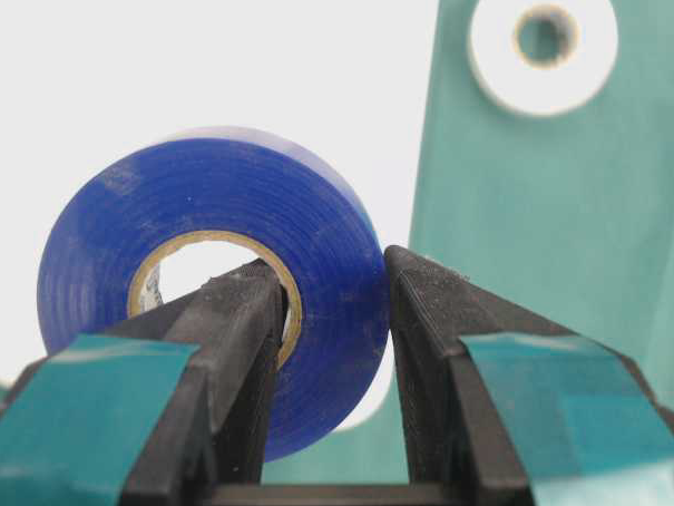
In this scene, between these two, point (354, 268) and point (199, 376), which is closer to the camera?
point (199, 376)

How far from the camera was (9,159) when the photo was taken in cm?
37.9

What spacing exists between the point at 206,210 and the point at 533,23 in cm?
31.0

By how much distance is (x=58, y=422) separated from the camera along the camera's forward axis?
0.079 meters

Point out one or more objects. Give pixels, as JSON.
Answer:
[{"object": "blue plastic tape roll", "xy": [207, 272]}]

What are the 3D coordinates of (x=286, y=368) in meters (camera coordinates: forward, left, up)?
(0.154, 0.011, -0.025)

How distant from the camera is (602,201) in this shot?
40.1 cm

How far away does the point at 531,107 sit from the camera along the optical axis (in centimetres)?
38.1

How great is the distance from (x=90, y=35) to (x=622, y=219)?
1.037 feet

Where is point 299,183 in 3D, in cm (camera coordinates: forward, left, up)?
(13.9, 0.7, 1.4)

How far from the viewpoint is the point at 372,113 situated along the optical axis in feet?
1.296

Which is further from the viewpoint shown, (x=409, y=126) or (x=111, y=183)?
(x=409, y=126)

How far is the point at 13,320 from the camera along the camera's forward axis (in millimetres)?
394

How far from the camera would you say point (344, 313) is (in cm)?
15.1

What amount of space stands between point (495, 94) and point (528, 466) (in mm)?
335

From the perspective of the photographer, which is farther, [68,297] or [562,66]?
[562,66]

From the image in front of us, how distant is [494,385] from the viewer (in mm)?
90

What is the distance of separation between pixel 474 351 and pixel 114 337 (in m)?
0.052
